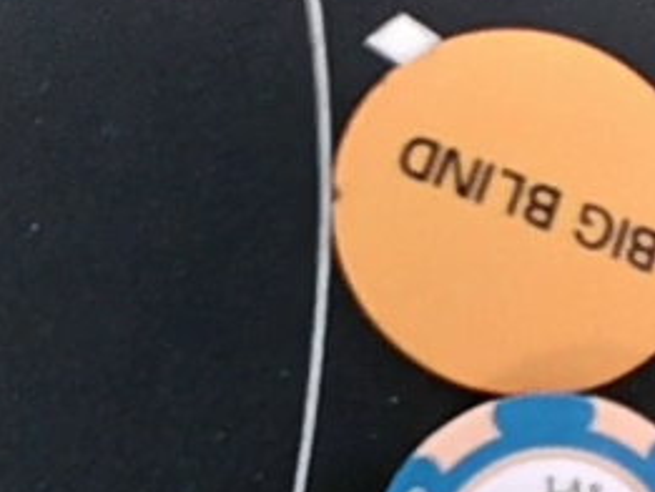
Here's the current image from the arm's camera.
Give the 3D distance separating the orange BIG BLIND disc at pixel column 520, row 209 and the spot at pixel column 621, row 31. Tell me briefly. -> My estimate is 34 mm.
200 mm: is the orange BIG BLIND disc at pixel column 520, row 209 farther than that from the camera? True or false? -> false
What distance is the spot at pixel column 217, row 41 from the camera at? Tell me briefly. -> About 114 mm.
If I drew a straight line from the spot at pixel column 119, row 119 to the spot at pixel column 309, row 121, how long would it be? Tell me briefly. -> Just about 26 mm.
